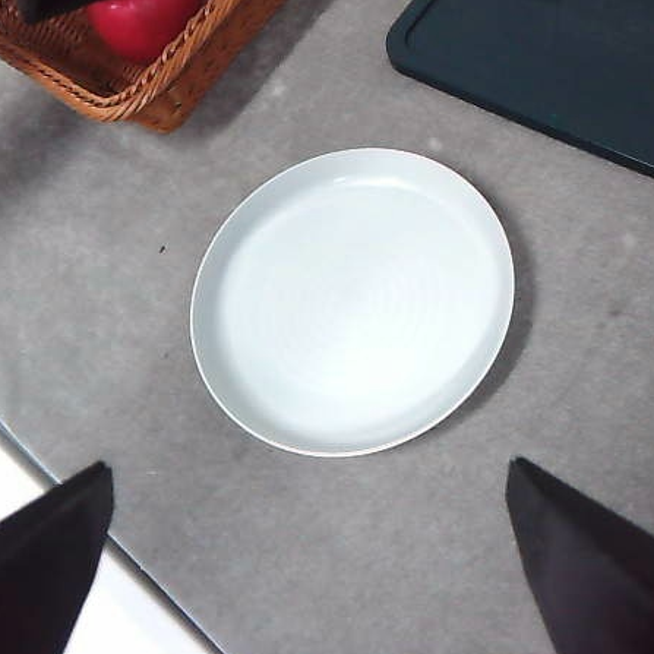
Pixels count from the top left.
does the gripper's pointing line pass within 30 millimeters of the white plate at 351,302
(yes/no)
No.

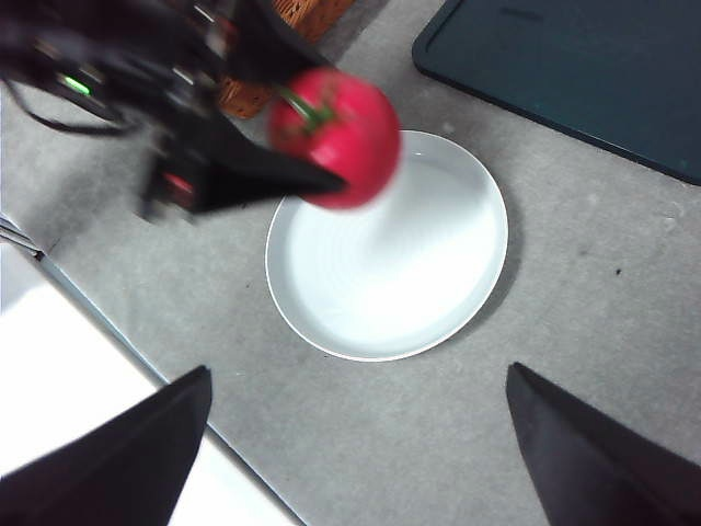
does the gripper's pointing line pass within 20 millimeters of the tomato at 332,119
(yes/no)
No.

